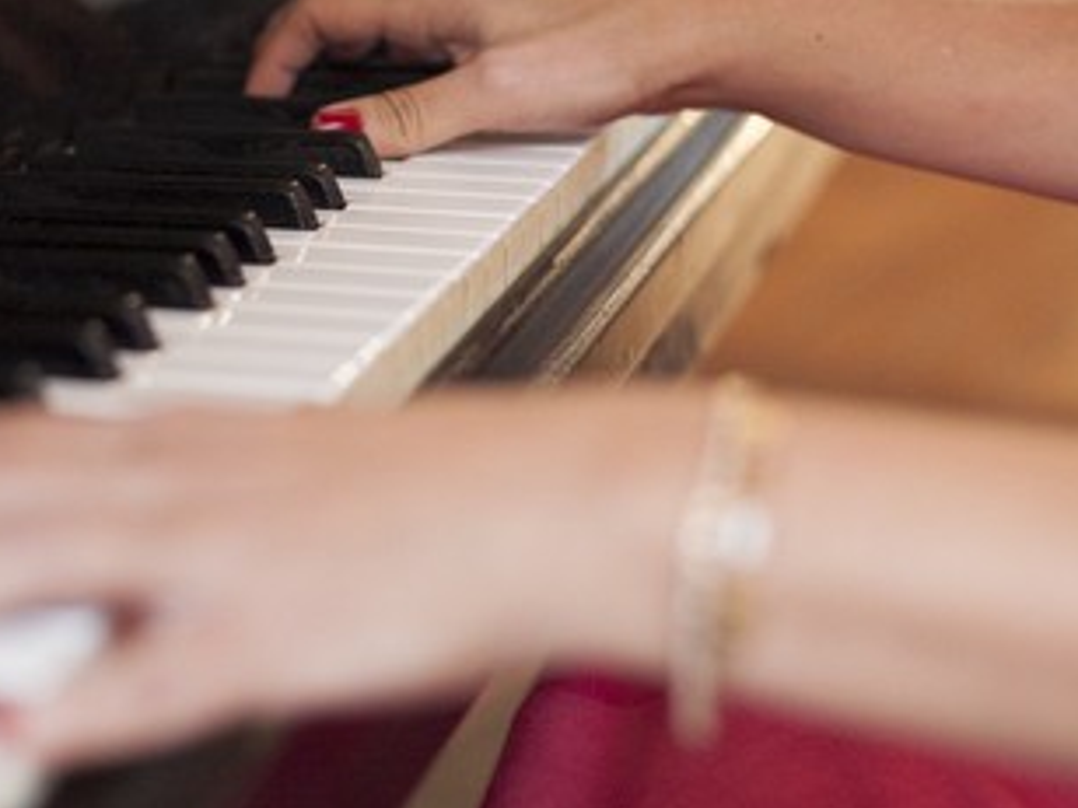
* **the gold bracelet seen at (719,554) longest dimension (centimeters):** 6
